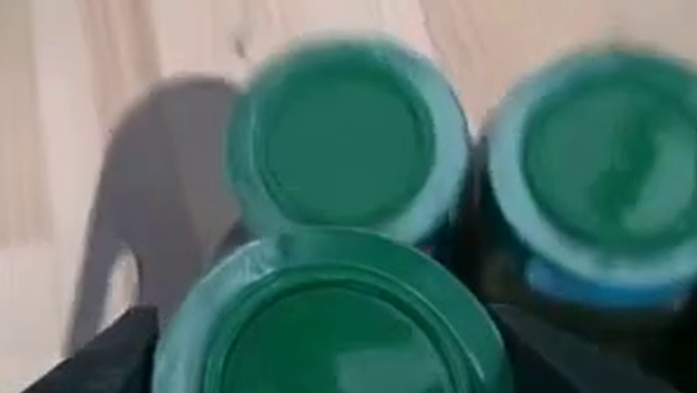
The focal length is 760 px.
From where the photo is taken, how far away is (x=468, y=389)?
85 millimetres

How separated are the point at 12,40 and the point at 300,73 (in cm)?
19.2

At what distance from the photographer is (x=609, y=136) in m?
0.141

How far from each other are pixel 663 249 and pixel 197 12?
19.6 centimetres

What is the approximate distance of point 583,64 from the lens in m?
0.144

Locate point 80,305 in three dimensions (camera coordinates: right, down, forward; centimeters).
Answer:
(-8.9, 3.6, 24.7)

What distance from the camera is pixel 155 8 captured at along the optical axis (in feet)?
0.919

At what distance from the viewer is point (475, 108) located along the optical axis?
0.262 meters

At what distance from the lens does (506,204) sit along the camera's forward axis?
136 mm

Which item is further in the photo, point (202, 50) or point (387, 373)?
point (202, 50)

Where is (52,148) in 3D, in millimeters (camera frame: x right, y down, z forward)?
(-106, -17, 265)

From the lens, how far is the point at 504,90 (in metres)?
0.263

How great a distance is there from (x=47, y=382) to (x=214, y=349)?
1.8 cm

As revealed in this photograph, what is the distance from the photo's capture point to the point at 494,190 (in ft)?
0.450

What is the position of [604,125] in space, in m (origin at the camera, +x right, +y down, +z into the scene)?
(0.045, -0.012, 0.141)

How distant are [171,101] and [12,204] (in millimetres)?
67

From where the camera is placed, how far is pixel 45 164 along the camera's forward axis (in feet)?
0.863

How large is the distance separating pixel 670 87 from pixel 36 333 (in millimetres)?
201

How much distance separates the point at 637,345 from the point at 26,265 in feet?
0.630
